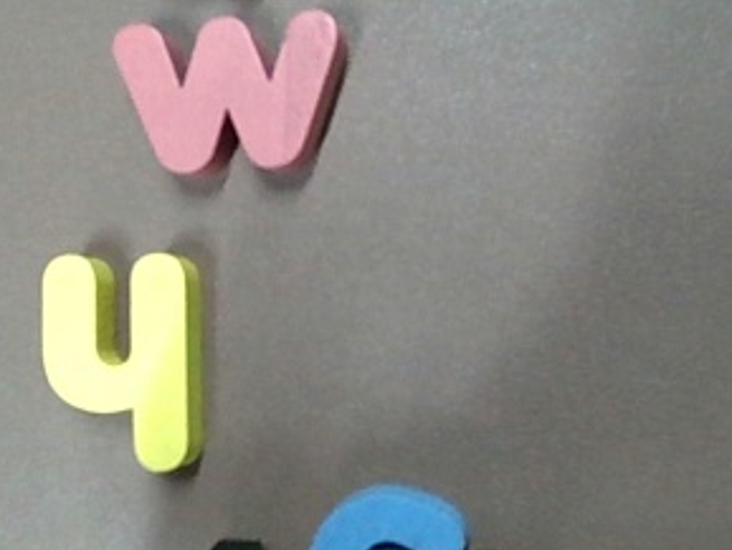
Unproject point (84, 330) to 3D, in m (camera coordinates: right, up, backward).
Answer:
(-0.044, -0.009, -0.156)

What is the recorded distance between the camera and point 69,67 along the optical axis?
0.539 ft

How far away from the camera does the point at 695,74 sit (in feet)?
0.486

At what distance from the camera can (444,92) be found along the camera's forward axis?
0.154 metres

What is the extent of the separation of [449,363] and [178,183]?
53 mm

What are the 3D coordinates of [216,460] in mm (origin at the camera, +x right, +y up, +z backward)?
(-24, -30, -160)

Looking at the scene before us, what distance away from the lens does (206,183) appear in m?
0.160

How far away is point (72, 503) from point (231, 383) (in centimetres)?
3.3

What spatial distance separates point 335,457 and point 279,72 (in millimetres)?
61

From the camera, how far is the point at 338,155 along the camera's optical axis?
157 millimetres

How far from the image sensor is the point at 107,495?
0.163 metres

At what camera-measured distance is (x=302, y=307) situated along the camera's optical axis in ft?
0.517

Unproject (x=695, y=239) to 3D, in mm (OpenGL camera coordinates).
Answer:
(51, 5, -148)

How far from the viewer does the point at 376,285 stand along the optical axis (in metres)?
0.156

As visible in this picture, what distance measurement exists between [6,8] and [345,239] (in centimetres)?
7.0

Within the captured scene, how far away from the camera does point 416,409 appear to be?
15.5cm
